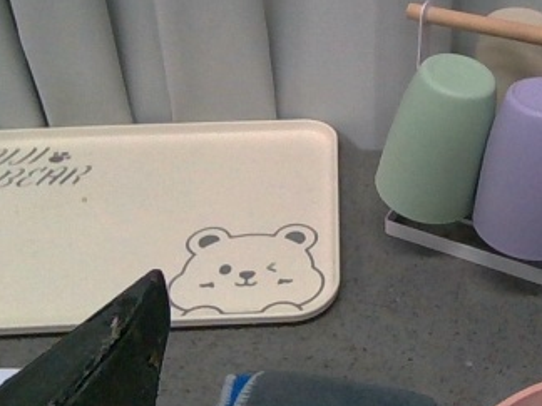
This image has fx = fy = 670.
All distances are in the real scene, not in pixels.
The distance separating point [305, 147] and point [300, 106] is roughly 0.047 m.
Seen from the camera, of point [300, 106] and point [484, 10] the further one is point [300, 106].
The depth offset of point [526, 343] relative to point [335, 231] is -0.105 m.
